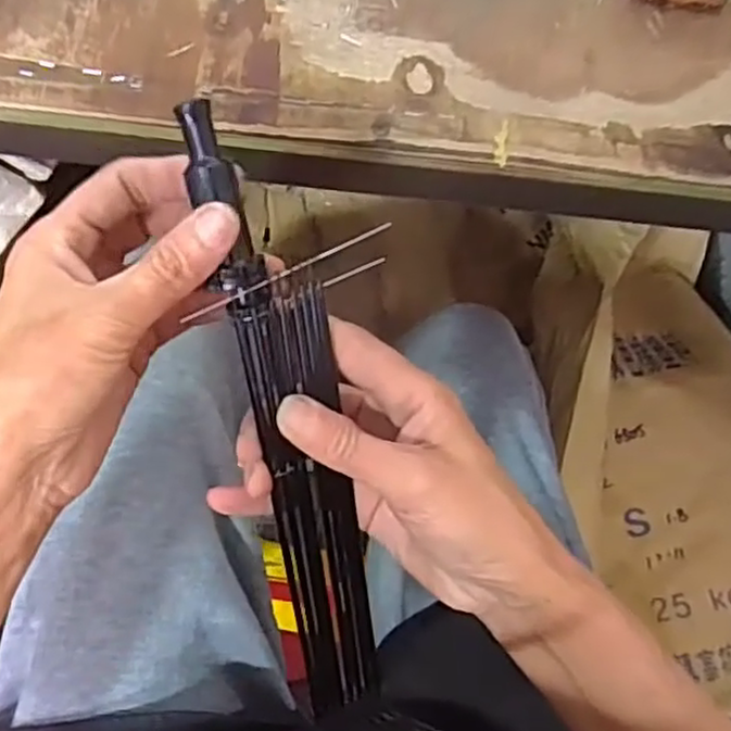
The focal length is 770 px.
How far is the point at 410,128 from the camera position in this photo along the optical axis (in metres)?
0.40

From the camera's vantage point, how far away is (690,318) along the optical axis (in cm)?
99.7

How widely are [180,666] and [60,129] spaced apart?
295mm

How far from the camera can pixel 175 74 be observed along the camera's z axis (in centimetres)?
38.8

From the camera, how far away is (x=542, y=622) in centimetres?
31.0

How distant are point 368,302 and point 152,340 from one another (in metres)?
0.82

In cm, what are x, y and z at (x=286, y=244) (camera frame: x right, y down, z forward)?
(-12.1, -18.0, 113.9)

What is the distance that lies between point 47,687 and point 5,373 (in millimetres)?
228

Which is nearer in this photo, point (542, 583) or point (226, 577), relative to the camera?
point (542, 583)

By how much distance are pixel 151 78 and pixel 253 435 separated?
0.671ft

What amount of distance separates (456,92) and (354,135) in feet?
0.19

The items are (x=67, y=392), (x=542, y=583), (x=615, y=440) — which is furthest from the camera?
(x=615, y=440)

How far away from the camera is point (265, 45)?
399 mm

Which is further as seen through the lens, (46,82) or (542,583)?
(46,82)

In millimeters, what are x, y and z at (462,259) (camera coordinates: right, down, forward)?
(139, -158, 1171)

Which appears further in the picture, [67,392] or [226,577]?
[226,577]

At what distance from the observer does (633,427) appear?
94.1 centimetres

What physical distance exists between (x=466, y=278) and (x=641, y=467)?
37.9 cm

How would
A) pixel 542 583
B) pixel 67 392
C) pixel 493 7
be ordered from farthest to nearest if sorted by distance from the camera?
1. pixel 493 7
2. pixel 542 583
3. pixel 67 392

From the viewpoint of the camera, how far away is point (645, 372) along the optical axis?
95.1 centimetres

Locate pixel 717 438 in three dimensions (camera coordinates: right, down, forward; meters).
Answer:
(0.392, 0.083, 0.925)

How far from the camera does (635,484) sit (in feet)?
3.10

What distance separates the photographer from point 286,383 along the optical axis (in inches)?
11.90
